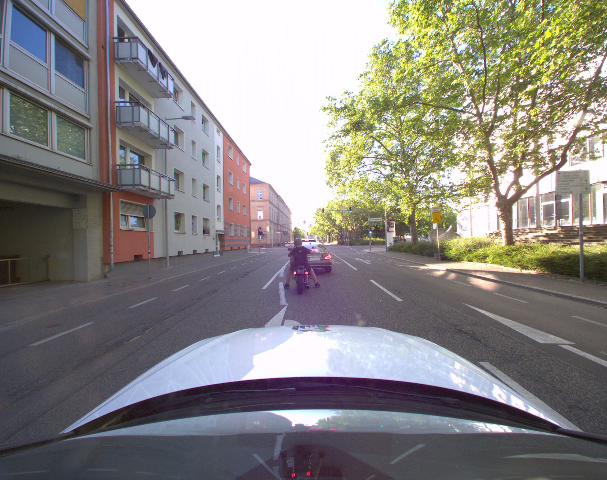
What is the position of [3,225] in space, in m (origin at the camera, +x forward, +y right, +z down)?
(9.11, -12.19, -0.54)

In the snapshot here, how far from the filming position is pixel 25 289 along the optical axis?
726 cm

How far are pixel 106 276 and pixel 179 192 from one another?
709 cm

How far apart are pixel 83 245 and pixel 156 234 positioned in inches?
146

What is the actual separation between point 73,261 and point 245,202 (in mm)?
21447

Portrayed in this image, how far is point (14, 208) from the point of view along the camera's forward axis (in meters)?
9.07

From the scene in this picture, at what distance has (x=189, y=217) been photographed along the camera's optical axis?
52.6 ft

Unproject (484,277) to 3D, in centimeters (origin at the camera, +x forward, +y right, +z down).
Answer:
(891, 692, 151)

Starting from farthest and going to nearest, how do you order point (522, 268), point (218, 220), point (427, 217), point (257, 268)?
point (427, 217), point (218, 220), point (257, 268), point (522, 268)

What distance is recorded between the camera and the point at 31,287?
7722 mm

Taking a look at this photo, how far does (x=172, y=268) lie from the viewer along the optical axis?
13.0 m

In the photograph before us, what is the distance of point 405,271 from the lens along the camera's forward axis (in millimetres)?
10669

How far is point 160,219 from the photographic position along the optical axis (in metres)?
12.9

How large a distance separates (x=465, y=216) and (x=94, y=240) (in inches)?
1523

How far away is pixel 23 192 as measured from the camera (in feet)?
24.1

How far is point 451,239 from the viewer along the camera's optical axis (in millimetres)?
15239

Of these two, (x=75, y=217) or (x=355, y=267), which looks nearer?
(x=75, y=217)

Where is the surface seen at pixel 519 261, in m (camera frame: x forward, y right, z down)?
(9.63, 8.98, 0.96)

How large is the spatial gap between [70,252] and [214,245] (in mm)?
11041

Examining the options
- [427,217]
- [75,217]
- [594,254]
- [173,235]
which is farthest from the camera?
[427,217]

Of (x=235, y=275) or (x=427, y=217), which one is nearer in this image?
(x=235, y=275)

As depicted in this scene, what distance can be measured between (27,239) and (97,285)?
3838 mm

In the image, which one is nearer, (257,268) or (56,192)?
(56,192)
